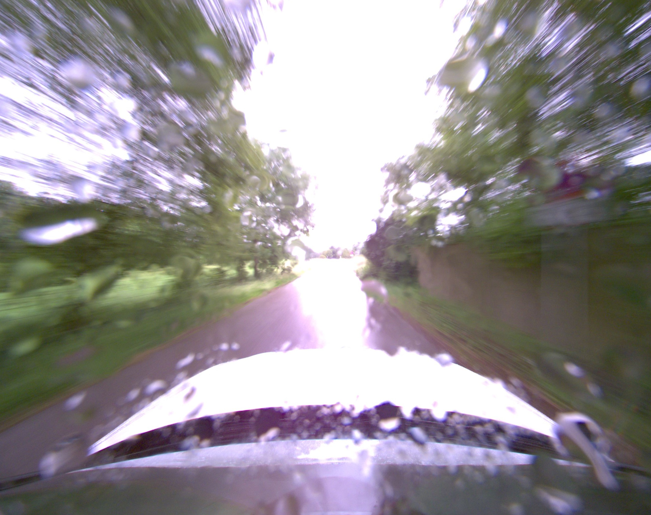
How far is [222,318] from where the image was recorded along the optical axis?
6.54 meters

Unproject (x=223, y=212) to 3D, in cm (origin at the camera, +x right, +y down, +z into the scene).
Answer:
(-346, -141, 794)

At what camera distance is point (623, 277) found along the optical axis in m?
3.01

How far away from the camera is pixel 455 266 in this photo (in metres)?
7.66

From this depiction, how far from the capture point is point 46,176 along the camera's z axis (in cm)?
528

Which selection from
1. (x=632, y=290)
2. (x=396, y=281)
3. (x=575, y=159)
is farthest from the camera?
(x=396, y=281)

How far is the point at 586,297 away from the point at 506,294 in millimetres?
1778

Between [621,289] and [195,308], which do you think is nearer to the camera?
[621,289]

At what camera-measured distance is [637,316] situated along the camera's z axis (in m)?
3.02

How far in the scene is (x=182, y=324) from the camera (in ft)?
18.0

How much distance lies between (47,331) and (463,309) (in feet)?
32.0

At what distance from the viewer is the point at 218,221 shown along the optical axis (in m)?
8.16

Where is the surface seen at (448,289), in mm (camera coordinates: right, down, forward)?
(3938, 1106, 8087)

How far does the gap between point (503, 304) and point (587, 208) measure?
2732mm

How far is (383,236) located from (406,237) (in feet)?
5.22

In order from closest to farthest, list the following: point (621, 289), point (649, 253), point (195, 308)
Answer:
point (649, 253), point (621, 289), point (195, 308)

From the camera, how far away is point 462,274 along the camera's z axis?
23.7ft

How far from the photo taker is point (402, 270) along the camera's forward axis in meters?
11.4

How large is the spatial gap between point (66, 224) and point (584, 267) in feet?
33.6

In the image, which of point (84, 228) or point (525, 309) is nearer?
point (525, 309)

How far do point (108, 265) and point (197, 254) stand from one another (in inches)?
88.5

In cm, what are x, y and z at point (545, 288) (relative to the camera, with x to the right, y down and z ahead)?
(382, 57, 432)

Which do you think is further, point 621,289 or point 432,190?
point 432,190
